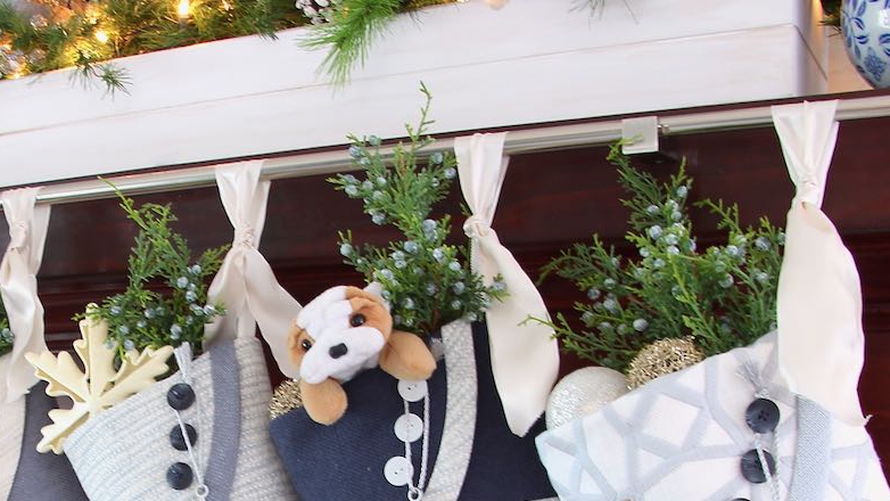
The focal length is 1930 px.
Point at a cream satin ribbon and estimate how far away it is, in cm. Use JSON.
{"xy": [816, 272], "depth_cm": 161.7}
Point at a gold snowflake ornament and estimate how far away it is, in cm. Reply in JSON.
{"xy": [91, 380], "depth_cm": 196.0}
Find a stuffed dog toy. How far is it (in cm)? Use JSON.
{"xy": [349, 348], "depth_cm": 177.0}
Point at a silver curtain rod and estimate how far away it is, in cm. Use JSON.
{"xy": [273, 167], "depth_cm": 192.8}
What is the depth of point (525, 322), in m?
1.780
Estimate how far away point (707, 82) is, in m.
1.819
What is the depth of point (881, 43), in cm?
178.6
